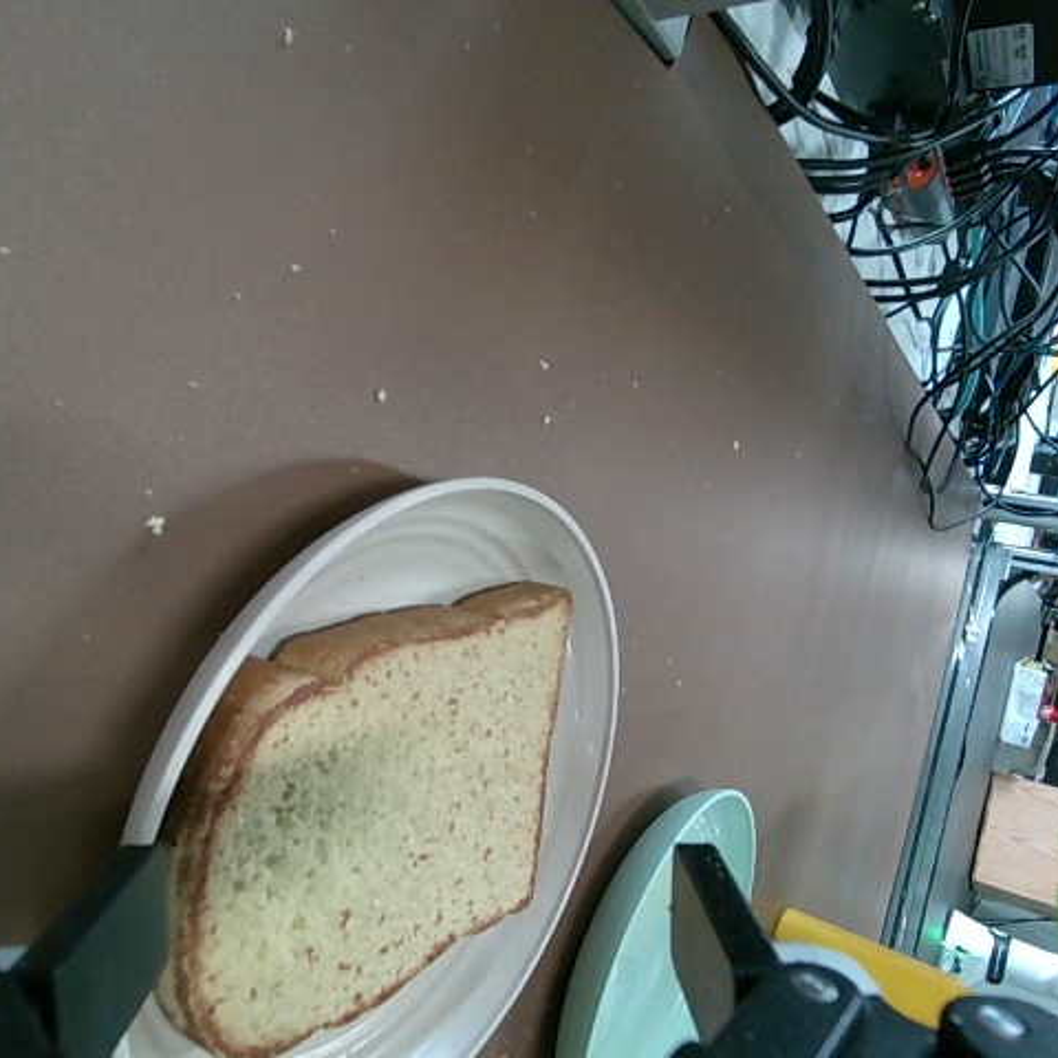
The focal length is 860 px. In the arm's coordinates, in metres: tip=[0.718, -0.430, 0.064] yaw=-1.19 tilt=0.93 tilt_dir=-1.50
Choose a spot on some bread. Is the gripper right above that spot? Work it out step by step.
Bread: at (353, 821)
Going straight down, the gripper lands at: (270, 778)
Error right in the image ≈ 0.023 m
Error up in the image ≈ -0.025 m
Image right, in the arm's axes = (cos(yaw), sin(yaw)) = (cos(-1.19), sin(-1.19)) = (0.372, -0.928)
Image up, in the arm's axes = (-sin(yaw), cos(yaw)) = (0.928, 0.372)
Move = error right × image right + error up × image up = 0.023 × (0.372, -0.928) + (-0.025) × (0.928, 0.372) = (-0.015, -0.031) m
New position = tip + move = (0.718, -0.430) + (-0.015, -0.031) = (0.703, -0.461) m
Length of the move = √((-0.015)² + (-0.031)²) = 0.034 m
Lined up (within 0.02 m)? 0.034 ≥ 0.02, so no
